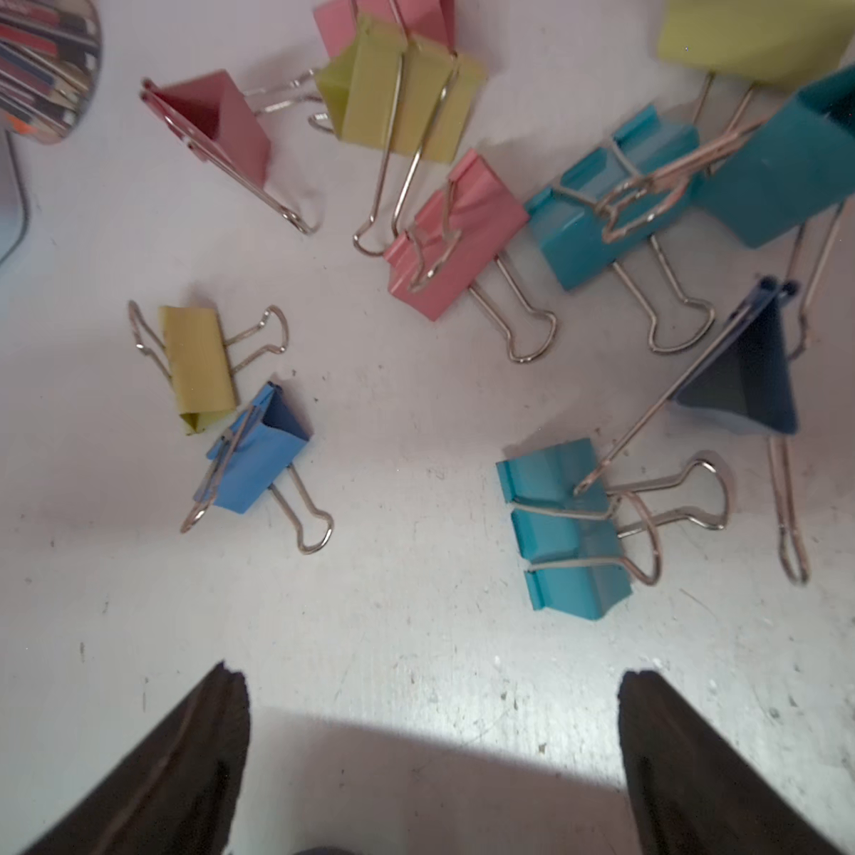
Which direction should the blue clip at (832, 140) be pushed, away from the camera or toward the camera, so it ends up the same distance from the lens as the pink clip at (490, 218)?
(a) toward the camera (b) away from the camera
(b) away from the camera
Is less or more of the yellow clip at (780, 43) found on the photo's right half than on its left half?
(a) less (b) more
(b) more
If this photo were rotated 90 degrees counterclockwise, would the pink clip at (490, 218) be above or below the blue clip at (832, 140)?
(a) above (b) below
(b) below
Which would a tape measure from the camera show a bigger reading for, the blue clip at (832, 140) or the pink clip at (490, 218)?
(a) the blue clip (b) the pink clip
(b) the pink clip
Would moving the pink clip at (490, 218) a bit to the right, as the camera sees it, bring it sideways closer to the yellow clip at (780, 43)?
(a) no (b) yes
(b) yes
Measuring x from the photo's centre, increasing to the left, is the blue clip at (832, 140)'s horizontal error positive or negative?
(a) positive (b) negative
(b) negative
